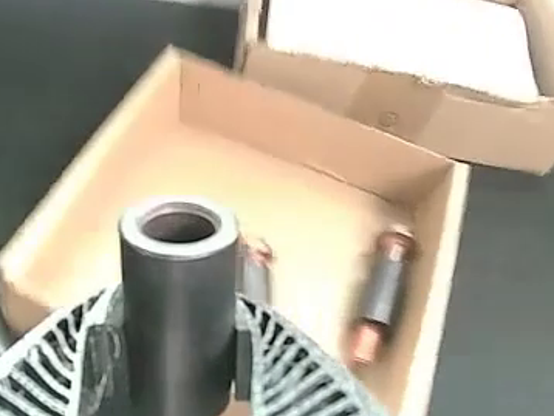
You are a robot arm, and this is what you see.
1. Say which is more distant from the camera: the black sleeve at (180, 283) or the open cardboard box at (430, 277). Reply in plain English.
The open cardboard box lies farther out.
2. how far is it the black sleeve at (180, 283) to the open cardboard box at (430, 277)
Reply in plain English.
That's roughly 20.6 cm.
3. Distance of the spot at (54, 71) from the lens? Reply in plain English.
37.5 cm or so.
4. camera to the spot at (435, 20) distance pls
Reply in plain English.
Maybe 41.6 cm.
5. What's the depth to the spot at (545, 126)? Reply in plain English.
It's about 37.7 cm away.
